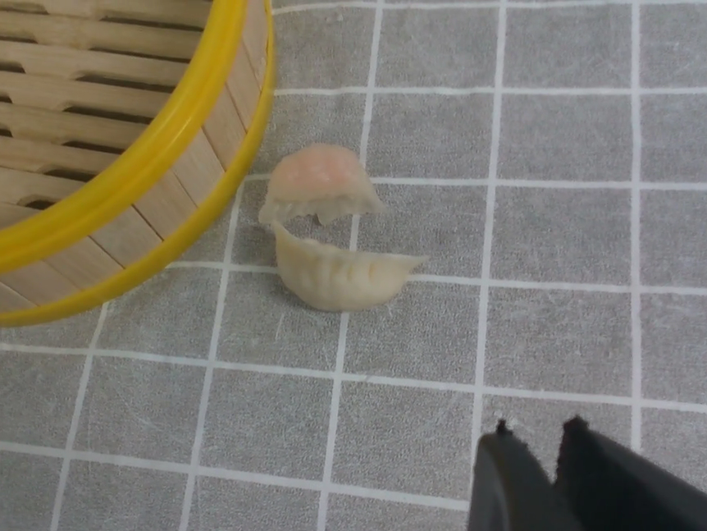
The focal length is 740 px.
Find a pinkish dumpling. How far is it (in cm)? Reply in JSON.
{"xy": [321, 185], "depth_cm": 28.1}
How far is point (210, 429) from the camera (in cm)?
27.5
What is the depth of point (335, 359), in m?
0.273
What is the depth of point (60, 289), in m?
0.284
